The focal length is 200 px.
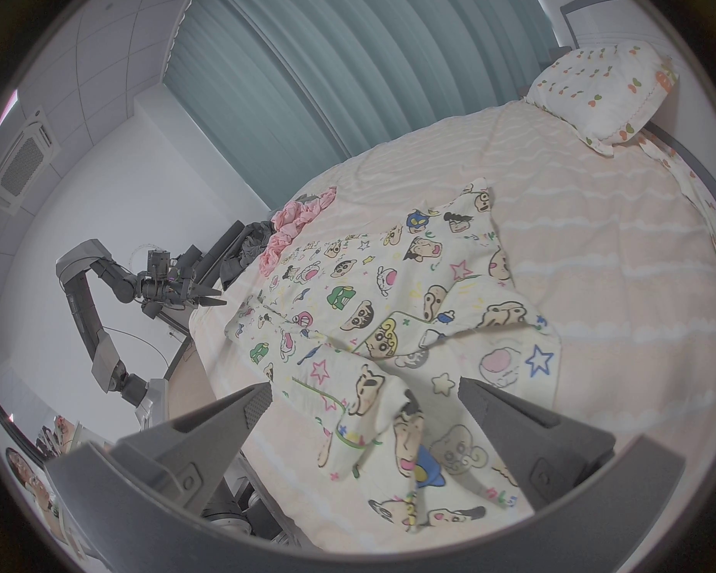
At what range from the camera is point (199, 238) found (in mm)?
2124

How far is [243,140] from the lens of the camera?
173.0 cm

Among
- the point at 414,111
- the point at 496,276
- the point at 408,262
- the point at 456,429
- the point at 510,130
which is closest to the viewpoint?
the point at 456,429

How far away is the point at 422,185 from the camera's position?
0.43 meters

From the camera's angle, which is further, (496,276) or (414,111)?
(414,111)

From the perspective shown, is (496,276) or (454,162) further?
(454,162)

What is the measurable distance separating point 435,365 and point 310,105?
189.4 cm

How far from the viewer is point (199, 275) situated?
202.6cm

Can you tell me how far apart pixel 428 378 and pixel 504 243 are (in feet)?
0.62

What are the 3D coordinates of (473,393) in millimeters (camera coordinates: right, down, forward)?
(51, 48, 75)

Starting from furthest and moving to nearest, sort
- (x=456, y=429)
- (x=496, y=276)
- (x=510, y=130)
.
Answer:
(x=510, y=130)
(x=496, y=276)
(x=456, y=429)

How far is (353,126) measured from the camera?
4.206 ft

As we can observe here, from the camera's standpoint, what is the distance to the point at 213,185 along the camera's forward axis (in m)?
2.06

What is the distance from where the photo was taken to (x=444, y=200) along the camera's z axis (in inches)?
13.41

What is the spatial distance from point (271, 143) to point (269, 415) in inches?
90.40

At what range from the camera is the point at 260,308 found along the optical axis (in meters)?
0.42

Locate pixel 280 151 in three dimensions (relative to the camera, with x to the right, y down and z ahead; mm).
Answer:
(-793, -1371, 1718)

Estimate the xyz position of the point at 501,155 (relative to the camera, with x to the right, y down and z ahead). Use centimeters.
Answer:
(32.1, -29.5, 33.5)

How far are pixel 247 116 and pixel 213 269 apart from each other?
1.75m

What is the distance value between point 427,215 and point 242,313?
0.48 metres

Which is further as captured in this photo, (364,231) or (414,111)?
(414,111)

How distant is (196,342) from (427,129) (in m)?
1.45

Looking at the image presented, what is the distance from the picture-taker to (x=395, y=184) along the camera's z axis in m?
0.52
